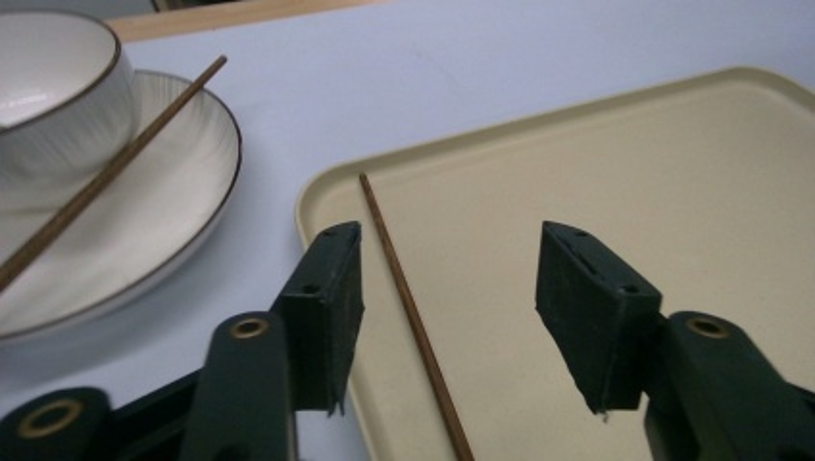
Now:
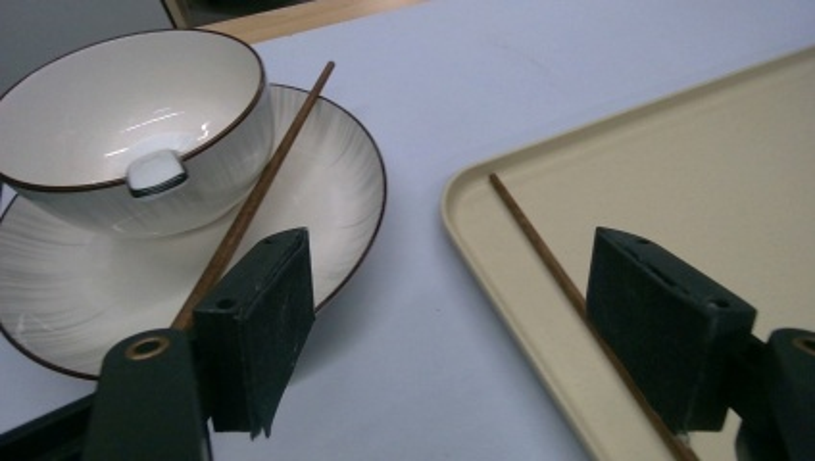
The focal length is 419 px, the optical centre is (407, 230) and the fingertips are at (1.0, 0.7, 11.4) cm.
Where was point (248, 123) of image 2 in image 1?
[84, 105]
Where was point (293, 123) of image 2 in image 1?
[163, 112]
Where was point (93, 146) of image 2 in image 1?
out of view
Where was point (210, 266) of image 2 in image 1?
[30, 241]
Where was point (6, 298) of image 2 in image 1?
out of view
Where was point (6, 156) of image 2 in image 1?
out of view
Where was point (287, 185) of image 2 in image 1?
[155, 171]
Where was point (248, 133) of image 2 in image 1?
[85, 115]
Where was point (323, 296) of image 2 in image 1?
[127, 283]
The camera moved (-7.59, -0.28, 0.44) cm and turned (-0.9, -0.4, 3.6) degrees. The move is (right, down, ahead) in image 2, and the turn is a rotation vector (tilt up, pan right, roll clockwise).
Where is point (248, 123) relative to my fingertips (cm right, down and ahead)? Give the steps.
Match in image 1: (84, 105)
Lens distortion: small
Corrected for the turn = (84, 105) rotated by (0.9, 0.4, -3.6) degrees = (80, 119)
Disparity in x = 80 - 248 = -168 px
Pixels from centre = 80 - 407 = -327 px
Depth = (focal length * move right - pixels from centre * move ahead) / disparity = (419 * (-7.59) - (-327) * 0.44) / (-168) = (-3180.21 - (-143.88)) / (-168) = -3036.33 / (-168) = 18.1 cm
Right of the camera = (x - centre x) * depth / focal length = (248 - 407) * 18.1 / 419 = -6.9 cm
Down from the camera = (y - centre y) * depth / focal length = (123 - 230) * 18.1 / 419 = -4.6 cm
From the fingertips = (right, down, depth) - fingertips = (-6.9, -4.6, 18.1) - (1.0, 0.7, 11.4) = (-7.9, -5.3, 6.7) cm
Between the fingers? no
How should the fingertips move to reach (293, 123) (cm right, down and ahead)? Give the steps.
Match in image 1: (163, 112)
Lens distortion: small
Corrected for the turn = (163, 112) rotated by (0.9, 0.4, -3.6) degrees = (159, 121)
Disparity in x = 159 - 293 = -134 px
Pixels from centre = 159 - 407 = -248 px
Depth = (focal length * move right - pixels from centre * move ahead) / disparity = (419 * (-7.59) - (-248) * 0.44) / (-134) = (-3180.21 - (-109.12)) / (-134) = -3071.09 / (-134) = 22.9 cm
Right of the camera = (x - centre x) * depth / focal length = (293 - 407) * 22.9 / 419 = -6.2 cm
Down from the camera = (y - centre y) * depth / focal length = (123 - 230) * 22.9 / 419 = -5.8 cm
From the fingertips = (right, down, depth) - fingertips = (-6.2, -5.8, 22.9) - (1.0, 0.7, 11.4) = (-7.2, -6.5, 11.5) cm
Between the fingers? no
